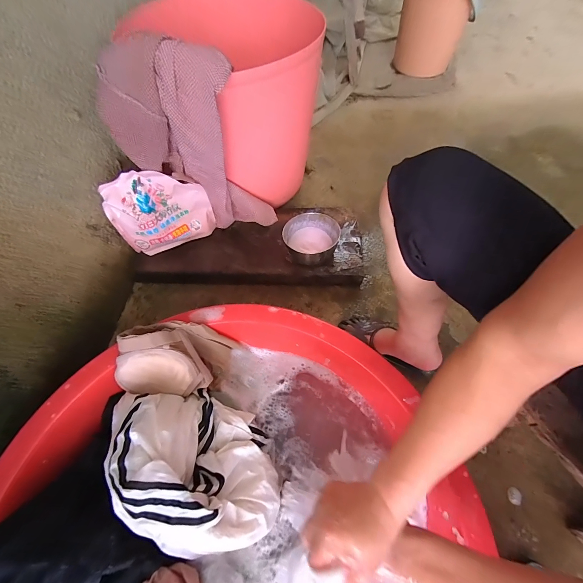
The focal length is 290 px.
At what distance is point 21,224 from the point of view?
1.546 ft

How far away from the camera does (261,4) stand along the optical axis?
0.73 meters

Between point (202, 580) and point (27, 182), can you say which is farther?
point (27, 182)

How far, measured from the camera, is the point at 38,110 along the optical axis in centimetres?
49.1

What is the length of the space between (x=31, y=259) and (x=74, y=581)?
0.47 m

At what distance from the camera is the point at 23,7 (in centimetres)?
45.9

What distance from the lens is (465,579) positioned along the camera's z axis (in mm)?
269

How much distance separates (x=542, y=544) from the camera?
480mm

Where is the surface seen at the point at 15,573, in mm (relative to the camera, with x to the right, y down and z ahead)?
(-318, 326, 333)

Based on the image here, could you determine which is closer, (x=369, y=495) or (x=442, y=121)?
(x=369, y=495)

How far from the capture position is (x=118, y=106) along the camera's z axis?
19.71 inches

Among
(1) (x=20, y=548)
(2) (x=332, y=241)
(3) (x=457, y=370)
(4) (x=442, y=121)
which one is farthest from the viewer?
(4) (x=442, y=121)

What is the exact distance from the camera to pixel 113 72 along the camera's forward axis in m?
0.47

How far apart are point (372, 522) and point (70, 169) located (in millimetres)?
745

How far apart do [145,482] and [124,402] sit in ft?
0.50

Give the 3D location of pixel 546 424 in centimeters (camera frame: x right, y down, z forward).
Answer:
(37.7, 19.6, 42.7)

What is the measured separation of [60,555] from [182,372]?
0.25 meters

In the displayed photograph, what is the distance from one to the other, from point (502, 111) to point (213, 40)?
108.6 cm

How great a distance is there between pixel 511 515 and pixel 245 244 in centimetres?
76.6

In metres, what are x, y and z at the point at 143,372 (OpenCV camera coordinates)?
(-0.247, 0.136, 0.483)

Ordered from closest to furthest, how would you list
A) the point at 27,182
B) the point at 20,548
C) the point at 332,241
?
the point at 20,548, the point at 27,182, the point at 332,241

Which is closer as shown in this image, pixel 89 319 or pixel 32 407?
pixel 32 407

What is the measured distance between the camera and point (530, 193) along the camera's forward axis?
324 mm
